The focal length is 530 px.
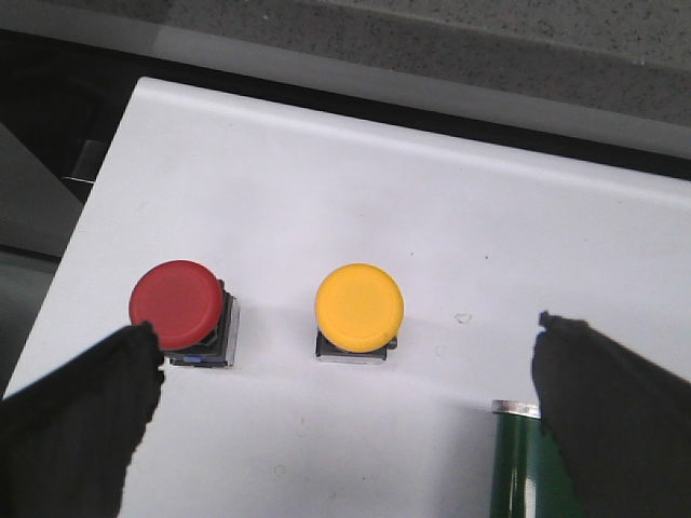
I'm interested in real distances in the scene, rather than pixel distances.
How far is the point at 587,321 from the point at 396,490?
14.1 centimetres

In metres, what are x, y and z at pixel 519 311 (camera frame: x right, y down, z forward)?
(0.098, 0.043, 0.302)

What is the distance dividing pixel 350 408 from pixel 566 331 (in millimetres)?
204

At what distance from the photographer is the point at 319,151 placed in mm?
337

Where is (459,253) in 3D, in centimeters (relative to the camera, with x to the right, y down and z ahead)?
(6.7, 1.1, 31.4)

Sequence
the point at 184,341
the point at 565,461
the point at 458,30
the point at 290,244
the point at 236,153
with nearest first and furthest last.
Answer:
the point at 565,461, the point at 184,341, the point at 458,30, the point at 290,244, the point at 236,153

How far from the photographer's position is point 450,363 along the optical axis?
0.289 meters

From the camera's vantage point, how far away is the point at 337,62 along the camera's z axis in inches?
12.04

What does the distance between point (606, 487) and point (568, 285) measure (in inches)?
9.78

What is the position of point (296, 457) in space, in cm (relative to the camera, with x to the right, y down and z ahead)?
(-2.5, 11.2, 26.9)

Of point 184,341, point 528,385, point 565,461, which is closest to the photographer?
point 565,461

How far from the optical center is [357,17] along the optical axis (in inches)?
10.39

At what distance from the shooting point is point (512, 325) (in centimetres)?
29.8

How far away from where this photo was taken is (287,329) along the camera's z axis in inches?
11.57

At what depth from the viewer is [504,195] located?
329mm

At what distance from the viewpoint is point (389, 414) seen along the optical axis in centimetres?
27.8

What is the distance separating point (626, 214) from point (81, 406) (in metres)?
0.331

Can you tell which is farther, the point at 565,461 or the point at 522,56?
the point at 522,56

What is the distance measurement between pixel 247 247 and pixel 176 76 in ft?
0.440

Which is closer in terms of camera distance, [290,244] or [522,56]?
[522,56]

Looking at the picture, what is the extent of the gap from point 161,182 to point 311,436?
0.173m

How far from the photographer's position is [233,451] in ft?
0.883

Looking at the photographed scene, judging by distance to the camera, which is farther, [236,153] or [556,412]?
[236,153]
